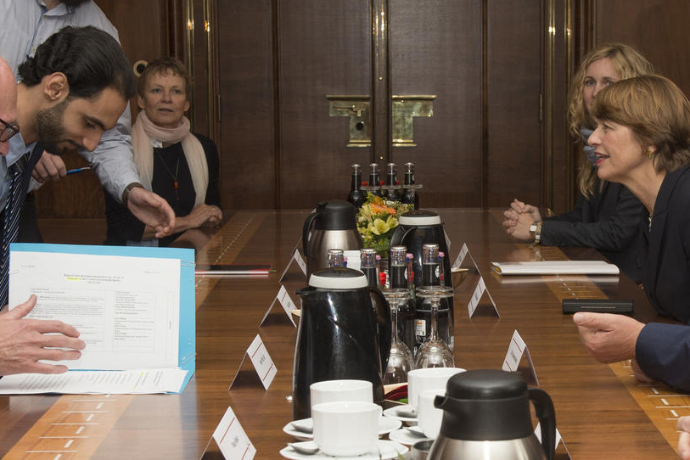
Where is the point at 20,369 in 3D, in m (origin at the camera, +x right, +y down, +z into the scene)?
(-0.60, 0.26, 2.66)

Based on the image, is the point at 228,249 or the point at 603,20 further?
the point at 603,20

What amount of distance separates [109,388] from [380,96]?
526 cm

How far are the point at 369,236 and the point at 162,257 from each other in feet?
4.35

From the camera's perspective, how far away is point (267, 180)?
7824mm

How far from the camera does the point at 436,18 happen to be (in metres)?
7.70

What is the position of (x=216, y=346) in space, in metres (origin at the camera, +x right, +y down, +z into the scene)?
(-0.27, 0.25, 3.07)

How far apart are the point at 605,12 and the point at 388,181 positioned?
1498mm

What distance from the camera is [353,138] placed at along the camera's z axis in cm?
779

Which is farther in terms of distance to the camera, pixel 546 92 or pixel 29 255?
pixel 546 92

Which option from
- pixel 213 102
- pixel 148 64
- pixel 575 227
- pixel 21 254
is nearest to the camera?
pixel 21 254

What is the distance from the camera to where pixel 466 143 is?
778cm

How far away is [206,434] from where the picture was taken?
2.27 meters

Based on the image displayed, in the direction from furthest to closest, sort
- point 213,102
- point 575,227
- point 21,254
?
point 213,102, point 575,227, point 21,254

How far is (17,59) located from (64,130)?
48.2 inches

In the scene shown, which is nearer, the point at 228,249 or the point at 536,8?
the point at 228,249

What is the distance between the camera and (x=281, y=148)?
7812mm

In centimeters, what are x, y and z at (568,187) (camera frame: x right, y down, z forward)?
(122, -23, 763)

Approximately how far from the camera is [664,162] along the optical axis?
423cm

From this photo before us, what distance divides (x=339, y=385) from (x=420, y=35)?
589 centimetres

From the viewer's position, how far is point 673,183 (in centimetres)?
402

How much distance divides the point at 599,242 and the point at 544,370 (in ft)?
7.69

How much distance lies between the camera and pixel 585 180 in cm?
549
